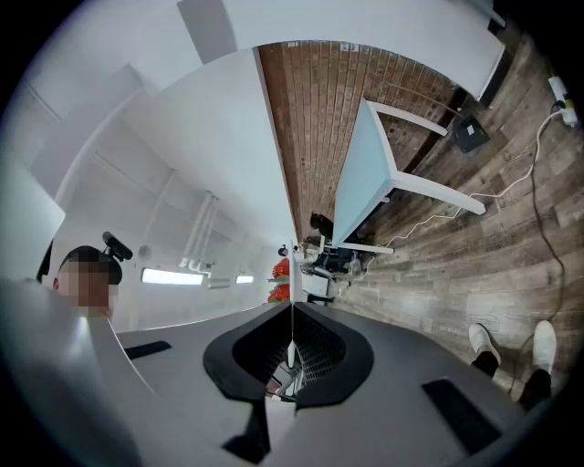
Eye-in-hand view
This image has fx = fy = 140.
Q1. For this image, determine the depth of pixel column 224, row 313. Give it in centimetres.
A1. 366.0 cm.

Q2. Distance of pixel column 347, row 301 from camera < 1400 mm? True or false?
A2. false

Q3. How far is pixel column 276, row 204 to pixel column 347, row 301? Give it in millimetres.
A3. That's roughly 2485 mm.

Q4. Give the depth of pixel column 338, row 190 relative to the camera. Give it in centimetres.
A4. About 156.8 cm.

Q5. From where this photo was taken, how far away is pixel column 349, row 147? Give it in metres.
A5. It's 1.087 m away.

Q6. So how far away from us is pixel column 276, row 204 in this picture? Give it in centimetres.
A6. Pixel column 276, row 204 sits about 223.7 cm away.

